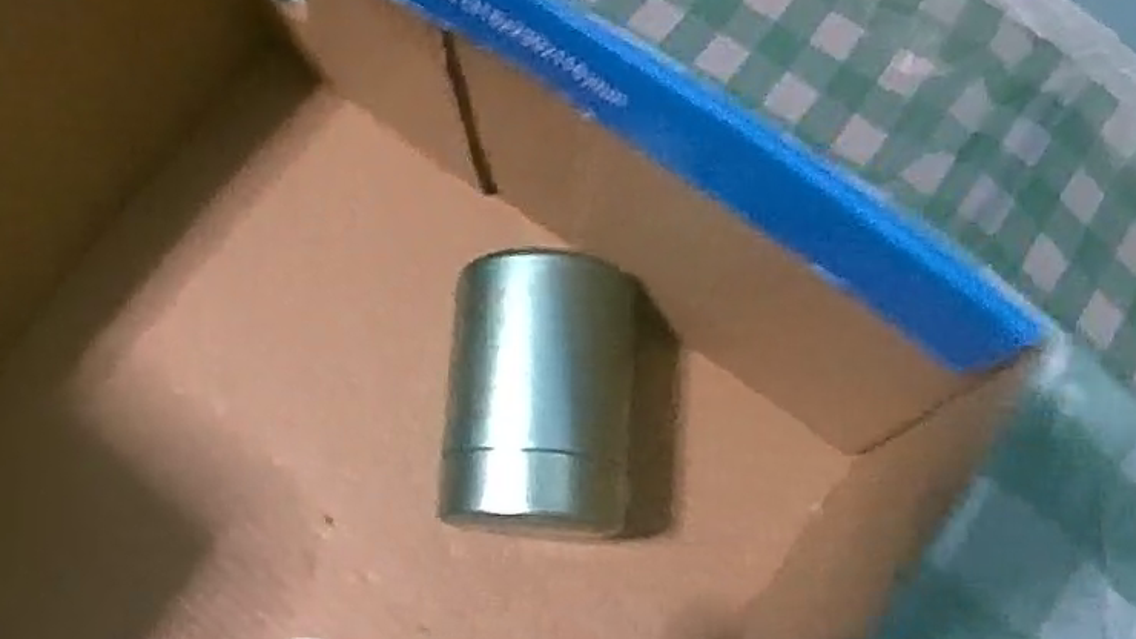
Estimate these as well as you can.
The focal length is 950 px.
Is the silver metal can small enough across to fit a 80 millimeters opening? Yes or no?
Yes.
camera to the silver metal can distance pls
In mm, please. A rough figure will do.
213
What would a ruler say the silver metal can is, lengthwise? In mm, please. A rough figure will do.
63
